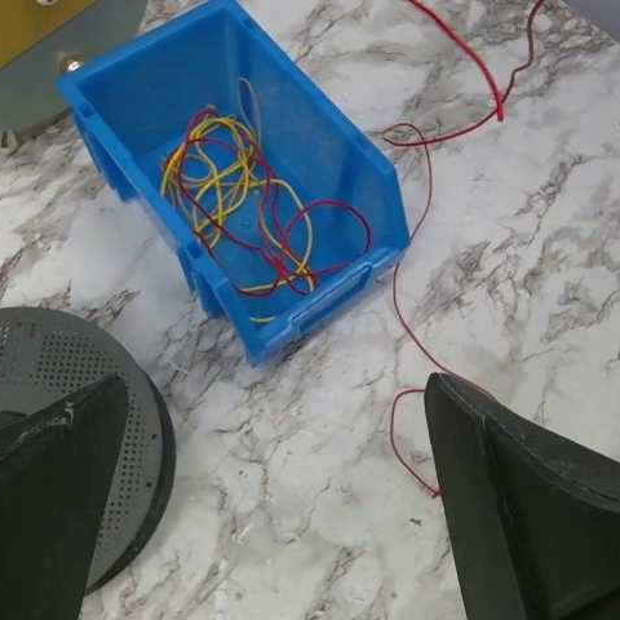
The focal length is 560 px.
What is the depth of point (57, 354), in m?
0.373
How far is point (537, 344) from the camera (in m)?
0.469
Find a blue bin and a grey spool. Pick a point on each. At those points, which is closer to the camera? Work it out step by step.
Blue bin: at (138, 91), depth ≈ 43.4 cm
Grey spool: at (13, 355), depth ≈ 37.1 cm
Depths: 37.1 < 43.4
Closer: grey spool
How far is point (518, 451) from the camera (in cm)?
9.1
